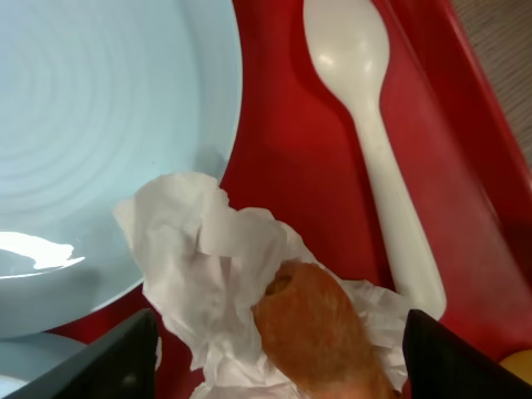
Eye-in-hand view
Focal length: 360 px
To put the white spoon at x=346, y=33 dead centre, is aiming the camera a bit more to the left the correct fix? no
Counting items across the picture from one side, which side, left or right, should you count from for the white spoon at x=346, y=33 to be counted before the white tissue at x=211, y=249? right
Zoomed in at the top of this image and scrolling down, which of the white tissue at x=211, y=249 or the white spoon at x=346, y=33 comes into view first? the white spoon
